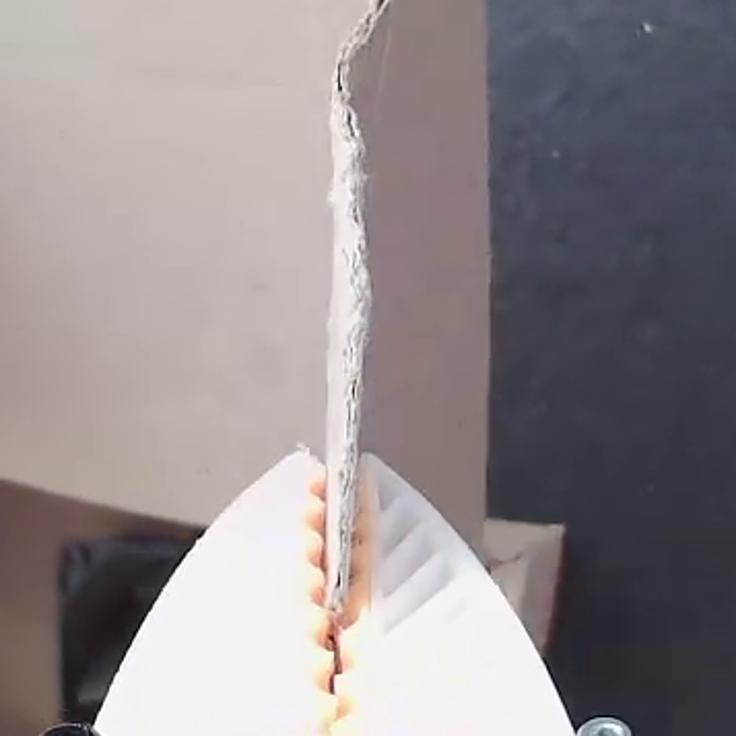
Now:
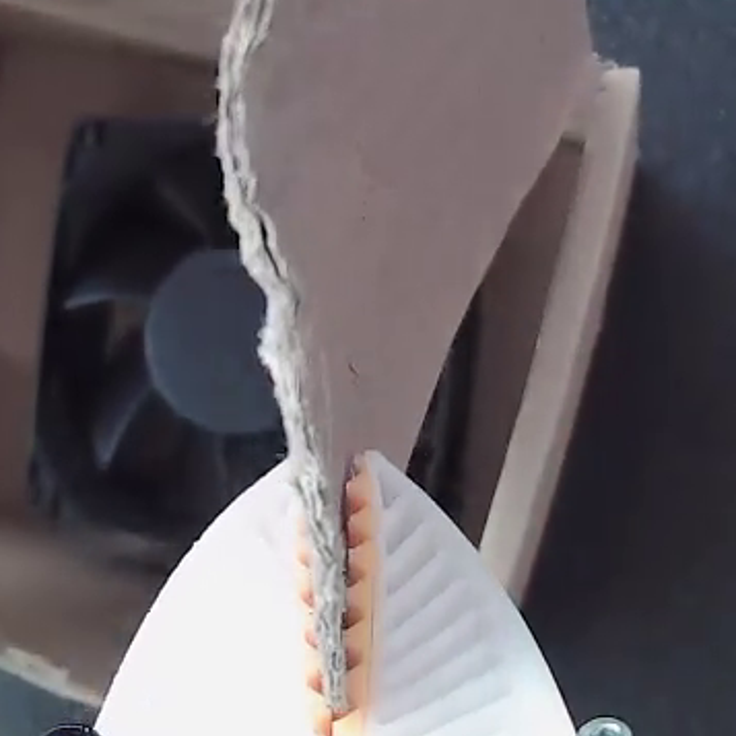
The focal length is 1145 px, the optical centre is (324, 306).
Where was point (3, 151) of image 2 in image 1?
[2, 518]
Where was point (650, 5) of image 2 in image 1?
[581, 393]
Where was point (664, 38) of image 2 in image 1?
[593, 425]
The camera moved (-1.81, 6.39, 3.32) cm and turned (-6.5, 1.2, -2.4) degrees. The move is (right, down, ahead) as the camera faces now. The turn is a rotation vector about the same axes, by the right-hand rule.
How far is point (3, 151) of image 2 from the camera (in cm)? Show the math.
Same point in image 1: (2, 518)
Lens distortion: too large to triangulate
Depth ≈ 29.1 cm
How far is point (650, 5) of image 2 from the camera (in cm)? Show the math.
Same point in image 1: (581, 393)
Lens distortion: too large to triangulate
Depth ≈ 25.1 cm
